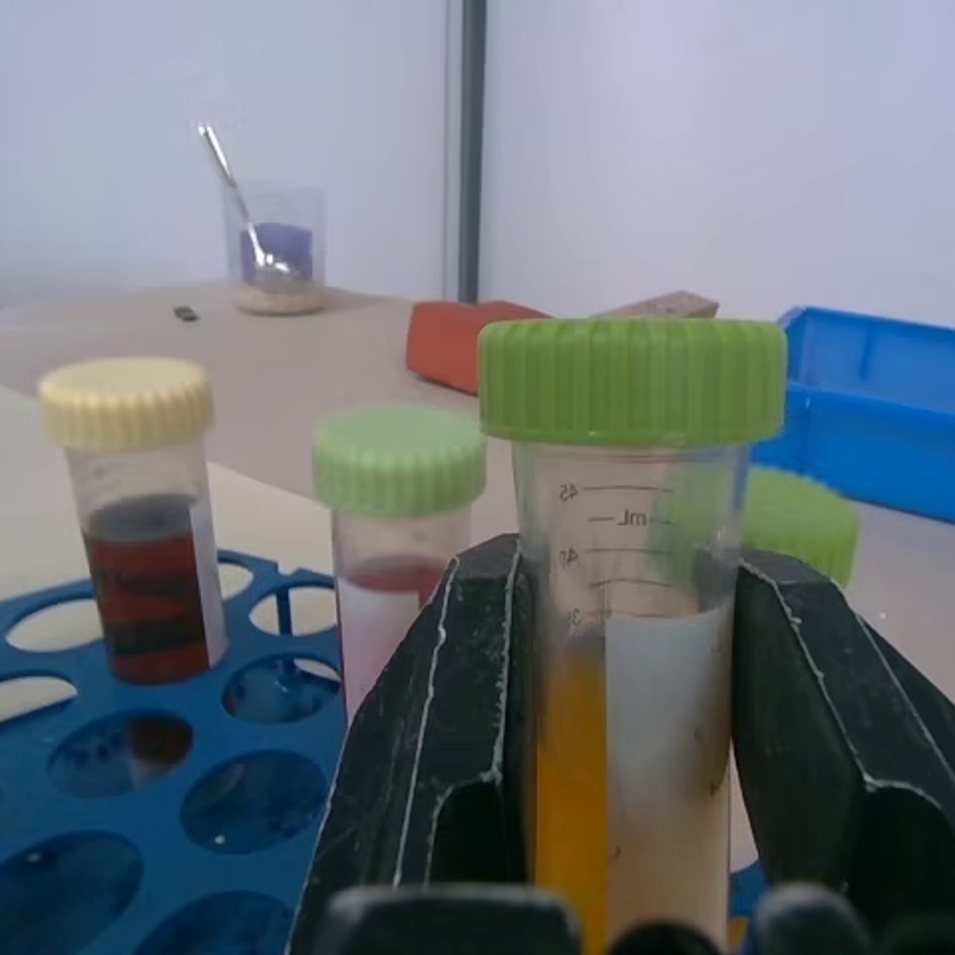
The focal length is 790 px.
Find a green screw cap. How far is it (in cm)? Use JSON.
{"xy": [388, 458], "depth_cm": 14.6}
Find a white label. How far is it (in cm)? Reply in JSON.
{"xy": [375, 617], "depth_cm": 15.9}
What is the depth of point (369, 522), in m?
0.149
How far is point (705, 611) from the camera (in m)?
0.081
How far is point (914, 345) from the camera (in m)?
0.577
